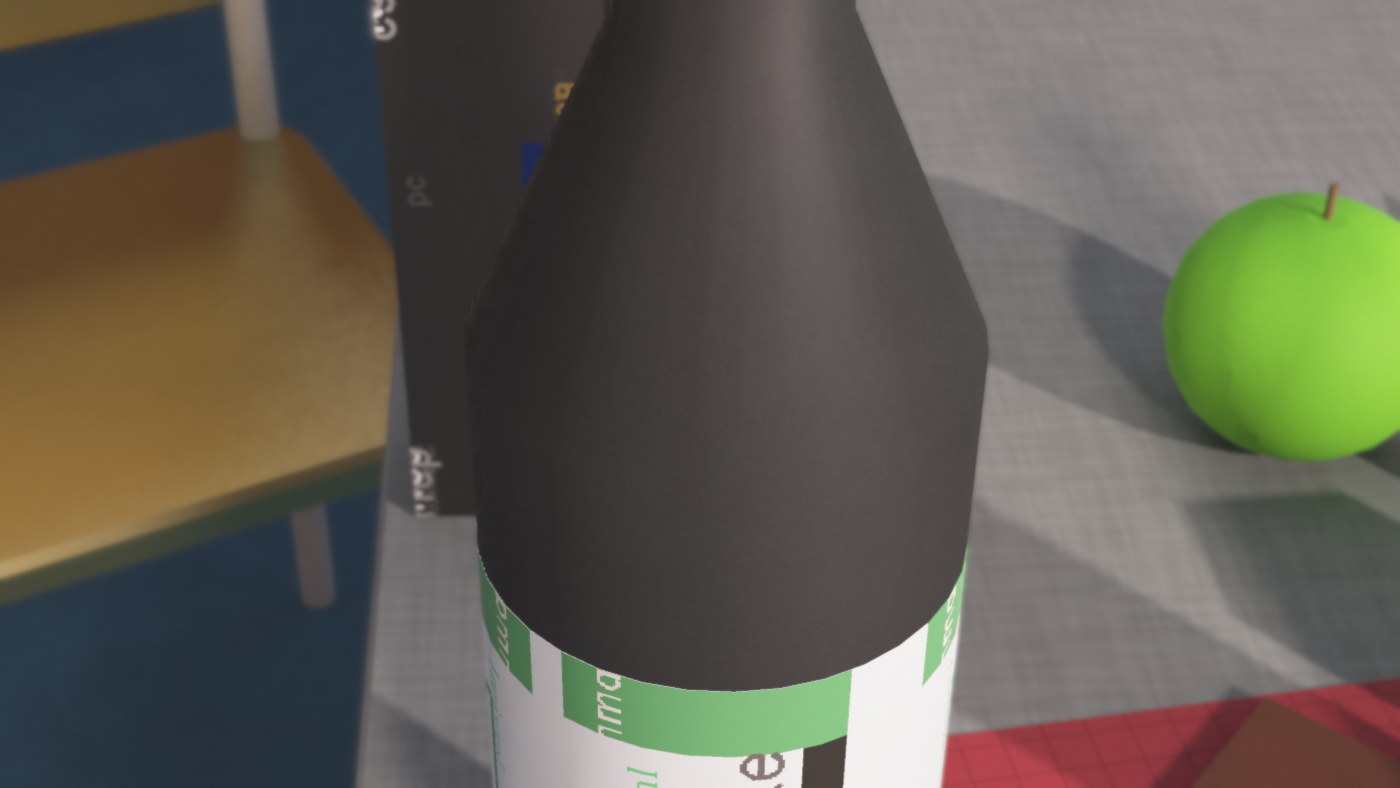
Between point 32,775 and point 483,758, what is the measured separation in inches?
50.84

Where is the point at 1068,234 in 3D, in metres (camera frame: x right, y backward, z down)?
(0.118, -0.682, -0.051)

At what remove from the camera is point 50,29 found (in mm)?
1453

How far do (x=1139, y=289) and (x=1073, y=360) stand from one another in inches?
1.81

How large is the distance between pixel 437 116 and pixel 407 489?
0.402ft

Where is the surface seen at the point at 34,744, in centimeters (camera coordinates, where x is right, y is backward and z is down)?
(-53.1, -170.4, 28.0)

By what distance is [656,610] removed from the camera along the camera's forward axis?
0.293 meters

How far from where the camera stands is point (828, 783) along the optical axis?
31.7cm

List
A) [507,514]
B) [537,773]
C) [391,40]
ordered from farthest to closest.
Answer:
1. [391,40]
2. [537,773]
3. [507,514]

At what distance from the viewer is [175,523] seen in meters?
1.223

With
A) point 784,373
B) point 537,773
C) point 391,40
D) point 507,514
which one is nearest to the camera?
point 784,373

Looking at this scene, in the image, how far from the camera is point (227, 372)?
133.2cm

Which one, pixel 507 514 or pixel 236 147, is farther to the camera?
pixel 236 147

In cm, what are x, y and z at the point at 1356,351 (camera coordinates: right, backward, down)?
(16.8, -54.5, -1.1)

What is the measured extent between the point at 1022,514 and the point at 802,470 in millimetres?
299

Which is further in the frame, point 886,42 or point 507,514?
point 886,42

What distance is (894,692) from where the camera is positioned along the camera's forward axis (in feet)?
1.031

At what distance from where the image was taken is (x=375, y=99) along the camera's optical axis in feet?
8.411

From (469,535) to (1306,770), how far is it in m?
0.218

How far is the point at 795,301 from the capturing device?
27.5 centimetres

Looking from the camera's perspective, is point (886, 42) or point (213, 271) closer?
point (886, 42)

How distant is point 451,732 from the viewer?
50.2cm

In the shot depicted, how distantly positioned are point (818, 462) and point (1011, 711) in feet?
0.808
